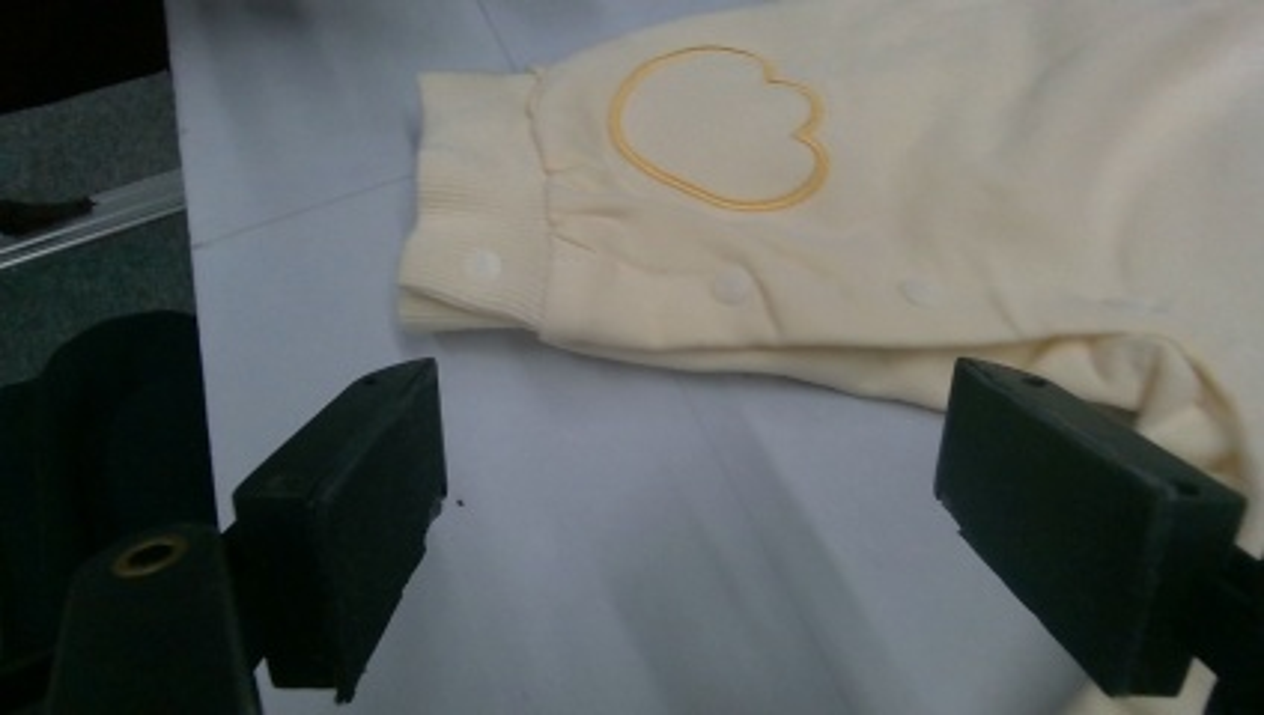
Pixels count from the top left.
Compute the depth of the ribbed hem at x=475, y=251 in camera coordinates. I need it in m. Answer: Around 0.149 m.
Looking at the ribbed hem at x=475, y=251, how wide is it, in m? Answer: About 0.029 m.
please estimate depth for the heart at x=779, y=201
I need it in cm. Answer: That's 16.4 cm.
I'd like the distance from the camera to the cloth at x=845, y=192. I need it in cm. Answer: The camera is 16.6 cm from the cloth at x=845, y=192.
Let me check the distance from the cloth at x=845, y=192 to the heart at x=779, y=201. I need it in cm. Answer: Around 1.8 cm, point to point.
